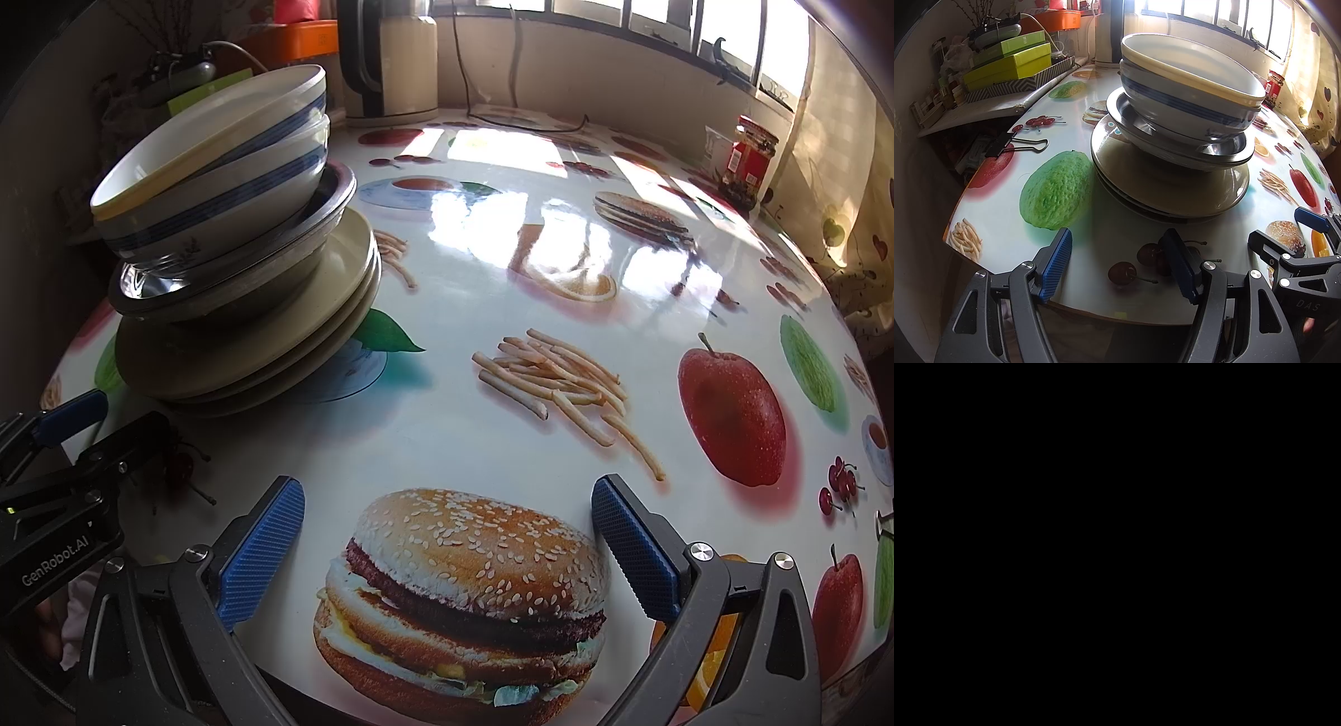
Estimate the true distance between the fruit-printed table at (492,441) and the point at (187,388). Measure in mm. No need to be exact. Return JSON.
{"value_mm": 116}
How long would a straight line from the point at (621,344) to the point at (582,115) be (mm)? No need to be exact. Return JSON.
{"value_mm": 597}
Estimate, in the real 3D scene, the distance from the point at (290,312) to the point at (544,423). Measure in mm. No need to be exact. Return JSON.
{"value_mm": 106}
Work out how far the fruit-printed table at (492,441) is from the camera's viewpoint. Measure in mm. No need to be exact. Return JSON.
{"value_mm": 124}
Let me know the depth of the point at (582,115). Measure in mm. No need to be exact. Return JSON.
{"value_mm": 467}
